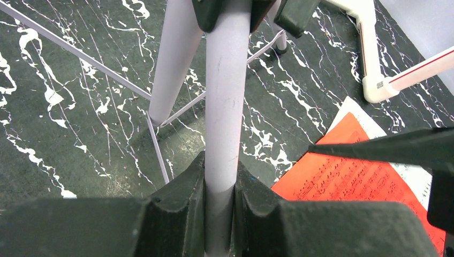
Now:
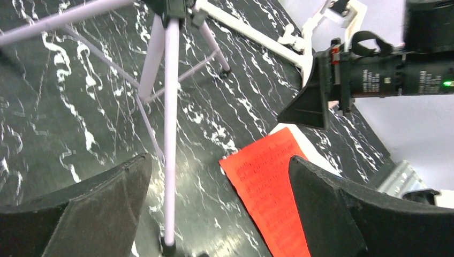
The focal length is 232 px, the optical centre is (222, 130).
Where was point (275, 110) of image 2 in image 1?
[332, 88]
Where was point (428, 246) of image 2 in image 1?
on the gripper
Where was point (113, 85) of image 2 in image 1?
[92, 96]
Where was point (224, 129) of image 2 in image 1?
[269, 134]
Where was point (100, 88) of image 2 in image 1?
[71, 106]
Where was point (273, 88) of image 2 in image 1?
[324, 54]
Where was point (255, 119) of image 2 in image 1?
[308, 109]
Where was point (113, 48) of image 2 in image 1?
[81, 30]
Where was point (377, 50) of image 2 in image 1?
out of view
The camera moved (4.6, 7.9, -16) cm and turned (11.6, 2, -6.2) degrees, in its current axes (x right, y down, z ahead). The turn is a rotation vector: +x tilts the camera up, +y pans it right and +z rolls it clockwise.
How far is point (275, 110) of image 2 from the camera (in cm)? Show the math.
Match in image 1: (332, 88)
Lens distortion: small
Corrected for the turn = (332, 88) rotated by (-11.6, -2, 6.2) degrees = (322, 147)
Shift in x = 322 − 275 = 47 px
Pixels from centre = 322 − 222 = 100 px
Depth = (focal length × move right − pixels from centre × move ahead) / shift = (232 × 4.6 − 100 × (-16)) / 47 = (1067.2 − (-1600)) / 47 = 2667.2 / 47 = 56.7 cm
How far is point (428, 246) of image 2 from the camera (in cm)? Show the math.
Match in image 1: it moves with the camera, so can't triangulate
Depth ≈ 5.2 cm
